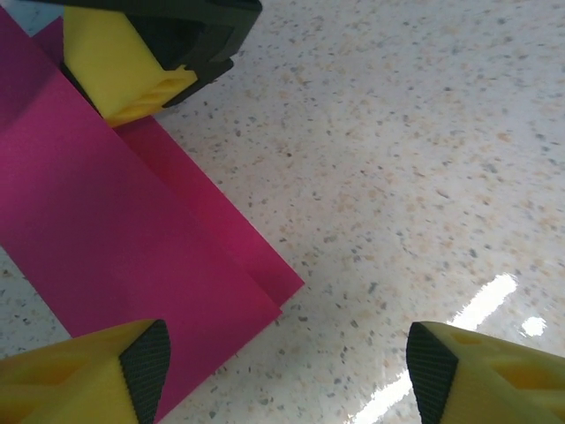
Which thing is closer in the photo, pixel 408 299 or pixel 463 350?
pixel 463 350

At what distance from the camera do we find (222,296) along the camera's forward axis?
0.121m

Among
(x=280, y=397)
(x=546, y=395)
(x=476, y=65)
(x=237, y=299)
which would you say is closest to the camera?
(x=546, y=395)

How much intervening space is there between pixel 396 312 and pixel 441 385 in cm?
8.1

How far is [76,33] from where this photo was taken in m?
0.114

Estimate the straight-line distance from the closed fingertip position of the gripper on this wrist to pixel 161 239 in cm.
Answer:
6.0

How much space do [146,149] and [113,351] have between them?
0.387 ft

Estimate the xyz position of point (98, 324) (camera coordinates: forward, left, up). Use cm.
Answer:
(13.1, 7.1, -4.3)

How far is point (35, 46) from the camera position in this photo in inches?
5.16

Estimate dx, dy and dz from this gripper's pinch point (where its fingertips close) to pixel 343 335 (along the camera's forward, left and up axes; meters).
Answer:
(0.059, -0.026, -0.021)

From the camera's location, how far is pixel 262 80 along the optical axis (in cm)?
17.3

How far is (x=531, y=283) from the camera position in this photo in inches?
6.02

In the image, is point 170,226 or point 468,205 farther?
point 468,205

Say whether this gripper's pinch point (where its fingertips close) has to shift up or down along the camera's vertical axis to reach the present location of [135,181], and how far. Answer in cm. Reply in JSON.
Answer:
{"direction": "up", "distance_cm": 4.5}

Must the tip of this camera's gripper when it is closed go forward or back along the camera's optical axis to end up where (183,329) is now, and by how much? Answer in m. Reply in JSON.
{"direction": "forward", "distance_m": 0.032}

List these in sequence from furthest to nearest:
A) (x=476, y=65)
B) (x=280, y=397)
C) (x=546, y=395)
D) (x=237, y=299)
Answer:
(x=476, y=65) → (x=280, y=397) → (x=237, y=299) → (x=546, y=395)

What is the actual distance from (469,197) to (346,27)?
10.5 centimetres

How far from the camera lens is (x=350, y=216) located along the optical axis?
16.0cm

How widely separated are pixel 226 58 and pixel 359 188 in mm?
87

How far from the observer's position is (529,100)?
0.166 meters

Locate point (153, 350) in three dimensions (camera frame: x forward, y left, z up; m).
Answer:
(0.084, 0.032, -0.034)

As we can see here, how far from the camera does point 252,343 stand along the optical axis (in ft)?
0.503

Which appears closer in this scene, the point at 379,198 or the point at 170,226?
the point at 170,226

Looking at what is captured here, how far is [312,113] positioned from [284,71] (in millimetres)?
26

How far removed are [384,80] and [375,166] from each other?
0.045 metres

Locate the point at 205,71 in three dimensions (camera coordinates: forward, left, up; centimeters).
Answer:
(10.8, 2.4, 4.4)

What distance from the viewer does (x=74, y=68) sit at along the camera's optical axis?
12.2 cm
